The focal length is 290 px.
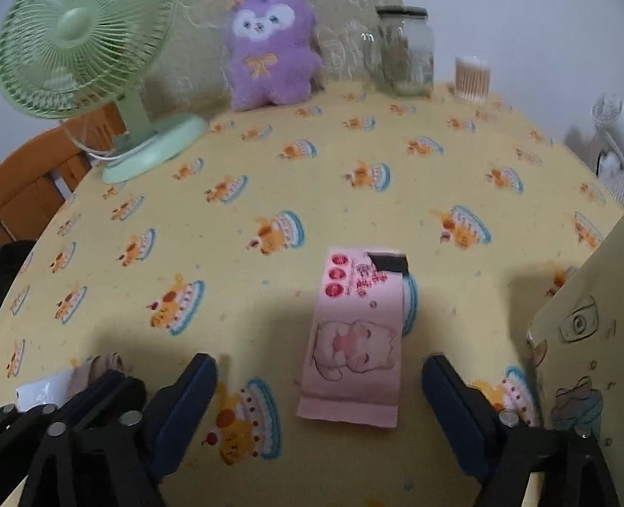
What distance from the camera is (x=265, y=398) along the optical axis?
0.113m

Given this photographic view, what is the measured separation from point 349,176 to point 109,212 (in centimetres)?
24.8

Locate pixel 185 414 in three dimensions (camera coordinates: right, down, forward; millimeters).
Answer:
(-42, 51, 77)

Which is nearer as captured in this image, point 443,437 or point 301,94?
point 443,437

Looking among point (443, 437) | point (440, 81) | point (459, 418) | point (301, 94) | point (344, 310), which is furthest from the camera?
point (440, 81)

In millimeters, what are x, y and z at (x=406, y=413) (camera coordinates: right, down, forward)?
(38, 64, 100)

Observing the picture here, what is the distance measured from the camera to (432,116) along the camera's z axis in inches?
11.89

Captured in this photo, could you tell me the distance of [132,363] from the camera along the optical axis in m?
0.132

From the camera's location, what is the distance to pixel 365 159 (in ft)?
0.779

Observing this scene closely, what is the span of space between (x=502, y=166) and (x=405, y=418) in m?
0.231

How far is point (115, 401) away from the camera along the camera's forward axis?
0.094 m

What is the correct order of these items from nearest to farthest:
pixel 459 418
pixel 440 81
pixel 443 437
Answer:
pixel 459 418, pixel 443 437, pixel 440 81

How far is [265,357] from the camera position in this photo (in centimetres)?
12.7

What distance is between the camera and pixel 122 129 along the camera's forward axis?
0.473 metres

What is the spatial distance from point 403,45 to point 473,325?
374 millimetres

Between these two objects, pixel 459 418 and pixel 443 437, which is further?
pixel 443 437

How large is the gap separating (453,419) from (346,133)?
272 mm

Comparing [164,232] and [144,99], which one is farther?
[144,99]

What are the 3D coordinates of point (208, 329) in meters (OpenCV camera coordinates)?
(-0.054, 0.039, 0.142)

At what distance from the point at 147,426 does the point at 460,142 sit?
1.036 feet

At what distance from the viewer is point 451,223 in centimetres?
17.1

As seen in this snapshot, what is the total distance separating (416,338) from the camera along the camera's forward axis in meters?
0.123
